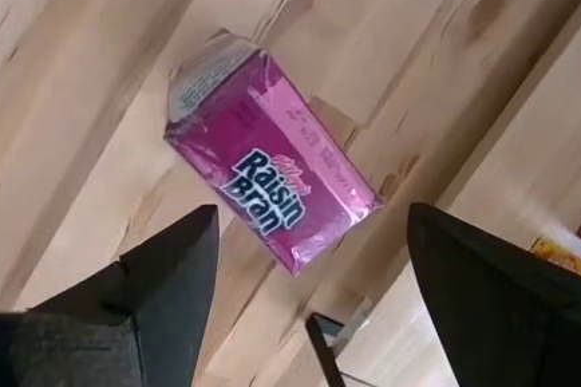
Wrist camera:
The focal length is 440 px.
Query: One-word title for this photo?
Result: Cereal
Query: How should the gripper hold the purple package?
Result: Gently, by its opposite sides.
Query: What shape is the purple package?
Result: It is a rectangular box.
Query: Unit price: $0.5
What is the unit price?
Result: The unit price is $0.5.
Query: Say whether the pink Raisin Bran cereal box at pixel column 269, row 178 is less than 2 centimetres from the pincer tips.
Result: No.
